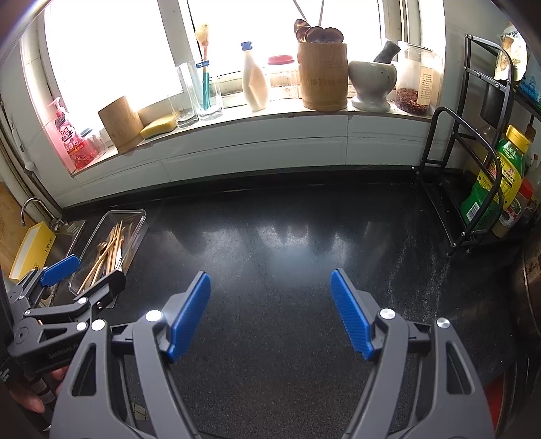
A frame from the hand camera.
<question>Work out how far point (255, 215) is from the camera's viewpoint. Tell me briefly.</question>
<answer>Point (255, 215) sits about 43.6cm away.</answer>
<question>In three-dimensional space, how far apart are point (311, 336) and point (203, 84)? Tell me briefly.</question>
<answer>They're about 50.2cm apart.</answer>
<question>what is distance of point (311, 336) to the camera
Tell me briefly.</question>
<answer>Point (311, 336) sits about 26.7cm away.</answer>
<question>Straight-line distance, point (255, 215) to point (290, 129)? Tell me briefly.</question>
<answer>Looks like 19.3cm.</answer>
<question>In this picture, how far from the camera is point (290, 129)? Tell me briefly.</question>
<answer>Its depth is about 38.7cm.</answer>
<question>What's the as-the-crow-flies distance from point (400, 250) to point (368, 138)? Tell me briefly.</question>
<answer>About 23.8cm, straight-line.</answer>
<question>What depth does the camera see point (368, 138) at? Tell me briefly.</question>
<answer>The depth is 38.1cm.</answer>
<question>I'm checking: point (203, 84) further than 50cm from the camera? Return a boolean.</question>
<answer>False</answer>
